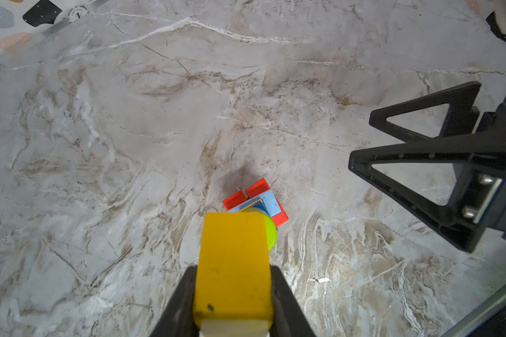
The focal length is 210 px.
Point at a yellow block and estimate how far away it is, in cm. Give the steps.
Location: (232, 287)
Edges: (197, 269), (269, 270)
Size in the image = √((269 - 197)² + (270 - 269)²) = 72 px
Actual size ≈ 2.9 cm
Distance from the camera = focal length · actual size / size in the image = 210 · 2.9 / 72 = 8.5 cm
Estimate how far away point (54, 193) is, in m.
0.329
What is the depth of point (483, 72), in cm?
33.8
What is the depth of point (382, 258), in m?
0.303
